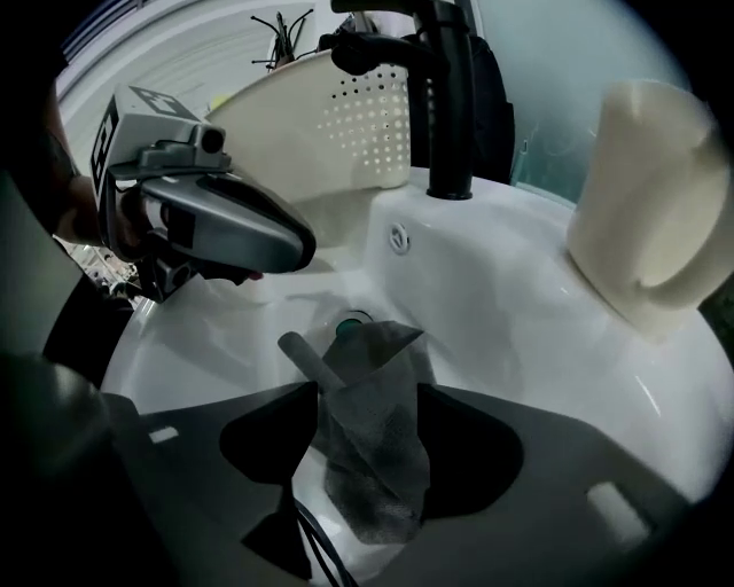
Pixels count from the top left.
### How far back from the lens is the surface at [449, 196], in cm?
Somewhere near 13.7 cm.

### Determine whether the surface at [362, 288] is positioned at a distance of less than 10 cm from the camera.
no

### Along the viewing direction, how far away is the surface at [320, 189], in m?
Maybe 0.174 m.

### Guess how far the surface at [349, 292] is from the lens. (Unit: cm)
Roughly 24.5 cm.

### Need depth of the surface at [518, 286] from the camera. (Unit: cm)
7.4 cm, roughly.

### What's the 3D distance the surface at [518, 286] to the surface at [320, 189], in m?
Close to 0.201 m.

